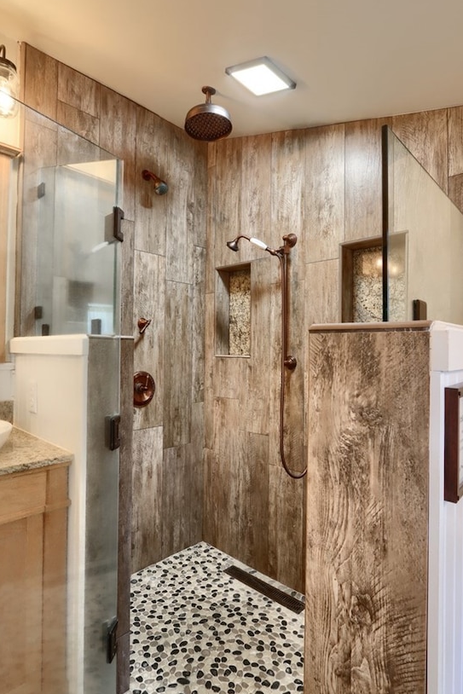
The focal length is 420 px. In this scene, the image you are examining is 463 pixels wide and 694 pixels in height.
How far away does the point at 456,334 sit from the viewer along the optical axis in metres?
0.87

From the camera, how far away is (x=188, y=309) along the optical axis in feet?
9.25

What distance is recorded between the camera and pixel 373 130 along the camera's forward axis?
2238 mm

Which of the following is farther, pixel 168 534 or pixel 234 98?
pixel 168 534

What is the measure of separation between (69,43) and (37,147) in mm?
549

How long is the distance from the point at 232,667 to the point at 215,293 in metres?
2.05

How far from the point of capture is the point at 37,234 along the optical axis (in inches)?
68.6

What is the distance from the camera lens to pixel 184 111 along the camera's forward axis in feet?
8.01

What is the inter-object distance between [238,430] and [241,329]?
2.27ft

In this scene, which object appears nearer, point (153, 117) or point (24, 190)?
point (24, 190)

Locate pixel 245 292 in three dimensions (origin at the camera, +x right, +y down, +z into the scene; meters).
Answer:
(0.10, -0.38, 2.90)

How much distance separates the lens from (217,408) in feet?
9.45

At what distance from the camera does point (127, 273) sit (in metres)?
2.41

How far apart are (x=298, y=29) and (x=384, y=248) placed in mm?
1267

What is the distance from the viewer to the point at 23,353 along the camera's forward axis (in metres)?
1.57

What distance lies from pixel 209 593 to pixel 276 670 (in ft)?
2.01

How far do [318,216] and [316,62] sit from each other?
0.76 meters

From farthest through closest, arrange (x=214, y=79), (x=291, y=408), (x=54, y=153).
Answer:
(x=291, y=408) → (x=214, y=79) → (x=54, y=153)

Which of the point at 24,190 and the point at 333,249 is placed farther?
the point at 333,249

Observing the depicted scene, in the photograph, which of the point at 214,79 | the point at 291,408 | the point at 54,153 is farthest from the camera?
the point at 291,408

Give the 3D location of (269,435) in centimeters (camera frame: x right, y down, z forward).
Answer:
(23, 54, 258)

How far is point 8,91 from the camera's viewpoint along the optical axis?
176 centimetres

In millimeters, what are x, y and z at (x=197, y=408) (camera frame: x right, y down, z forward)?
(-236, 424, 2893)
